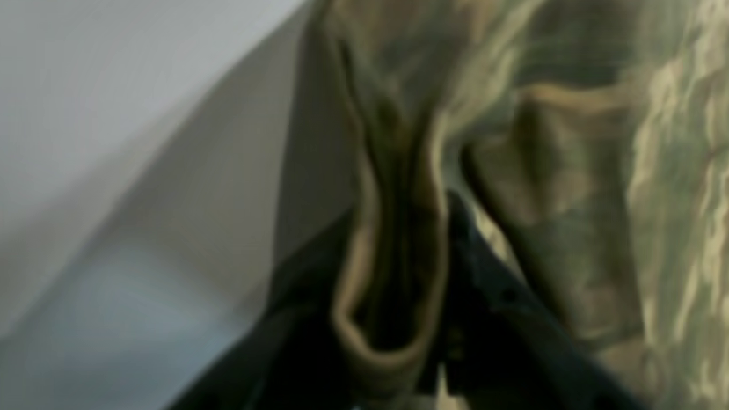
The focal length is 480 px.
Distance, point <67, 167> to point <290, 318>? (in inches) 2.7
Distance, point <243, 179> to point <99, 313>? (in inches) 1.8
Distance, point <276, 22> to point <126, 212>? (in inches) 2.7
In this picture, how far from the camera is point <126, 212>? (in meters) 0.116
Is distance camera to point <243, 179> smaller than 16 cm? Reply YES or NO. YES
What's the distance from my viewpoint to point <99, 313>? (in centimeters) 10.8
